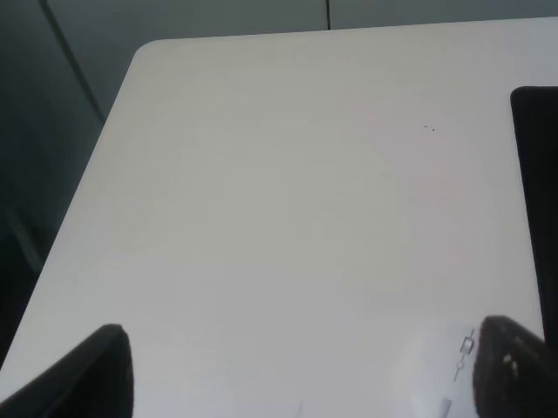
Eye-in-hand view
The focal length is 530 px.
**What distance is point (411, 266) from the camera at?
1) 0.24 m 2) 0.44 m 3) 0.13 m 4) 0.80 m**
2)

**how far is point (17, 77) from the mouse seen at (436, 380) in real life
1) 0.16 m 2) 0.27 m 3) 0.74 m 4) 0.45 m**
3)

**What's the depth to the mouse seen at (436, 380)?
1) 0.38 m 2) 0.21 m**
1)

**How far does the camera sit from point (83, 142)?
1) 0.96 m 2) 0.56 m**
1)

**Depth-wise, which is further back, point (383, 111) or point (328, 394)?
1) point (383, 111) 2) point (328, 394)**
1)

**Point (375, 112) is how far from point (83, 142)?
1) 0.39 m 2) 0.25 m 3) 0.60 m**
3)

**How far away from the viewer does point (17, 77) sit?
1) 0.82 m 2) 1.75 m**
1)

